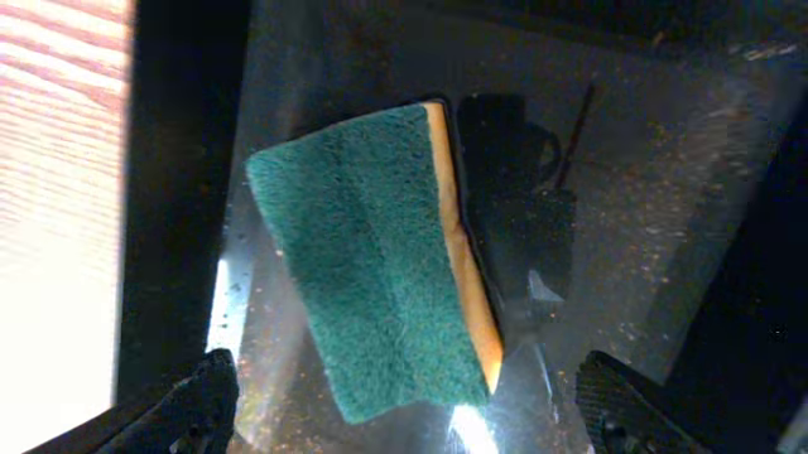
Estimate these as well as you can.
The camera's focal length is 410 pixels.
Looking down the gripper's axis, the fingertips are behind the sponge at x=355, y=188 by 3 centimeters.
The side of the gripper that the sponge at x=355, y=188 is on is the left.
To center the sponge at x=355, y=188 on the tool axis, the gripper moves 1 centimeter to the left and 3 centimeters up.
